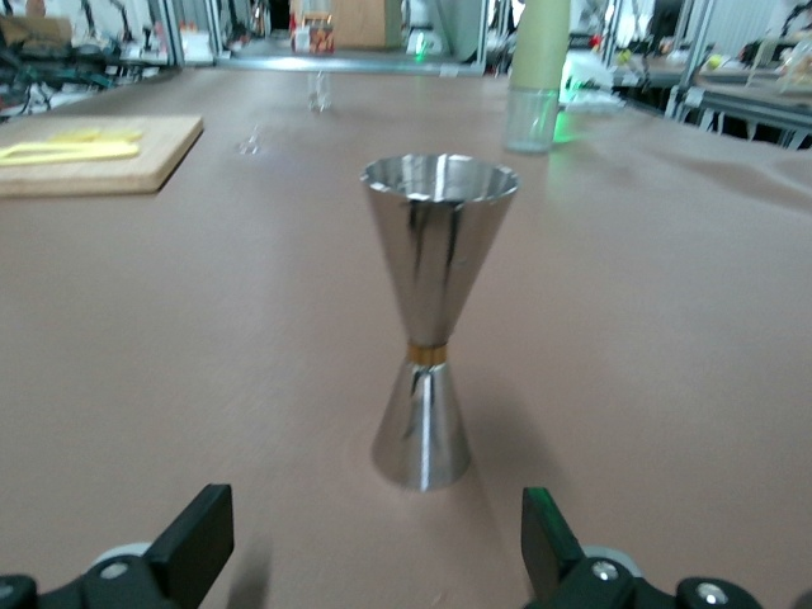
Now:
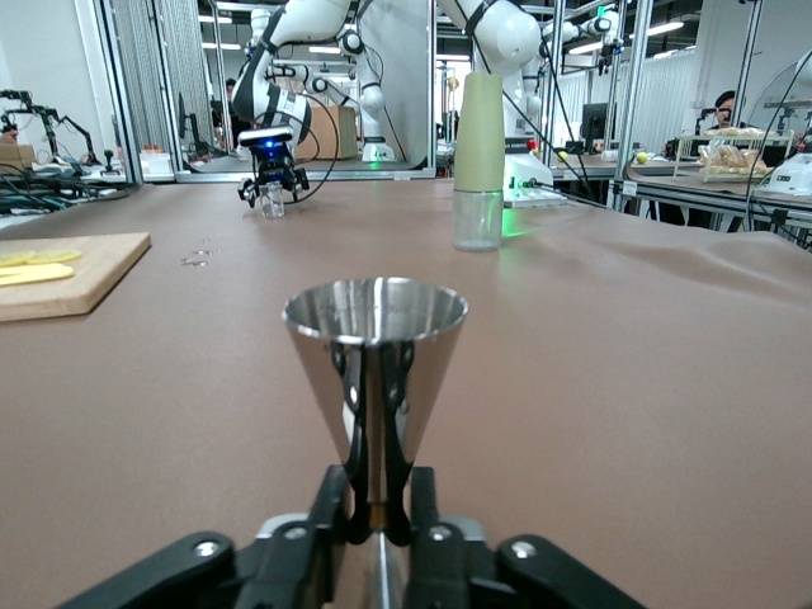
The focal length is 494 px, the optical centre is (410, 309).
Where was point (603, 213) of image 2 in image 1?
[661, 123]
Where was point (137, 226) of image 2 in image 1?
[188, 110]
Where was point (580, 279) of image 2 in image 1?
[629, 188]
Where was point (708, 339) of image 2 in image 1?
[751, 253]
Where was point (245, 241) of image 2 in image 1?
[294, 131]
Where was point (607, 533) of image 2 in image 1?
[630, 402]
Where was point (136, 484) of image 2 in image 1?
[226, 333]
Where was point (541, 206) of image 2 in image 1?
[595, 111]
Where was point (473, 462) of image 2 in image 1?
[517, 339]
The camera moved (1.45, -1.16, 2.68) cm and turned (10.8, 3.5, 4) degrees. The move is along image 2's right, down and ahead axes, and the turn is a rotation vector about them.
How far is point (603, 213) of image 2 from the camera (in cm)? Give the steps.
Same point in image 1: (661, 123)
Lens distortion: small
With the camera's turn undone = (661, 123) rotated by (-10.8, -3.5, -4) degrees = (603, 212)
Parallax in y = 212 − 213 = -1 px, too small to triangulate
Depth ≈ 103.0 cm
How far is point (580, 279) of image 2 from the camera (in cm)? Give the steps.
Same point in image 1: (629, 188)
Lens distortion: small
With the camera's turn undone = (629, 188) rotated by (-10.8, -3.5, -4) degrees = (583, 272)
Parallax in y = 272 − 279 = -7 px, too small to triangulate
Depth ≈ 56.0 cm
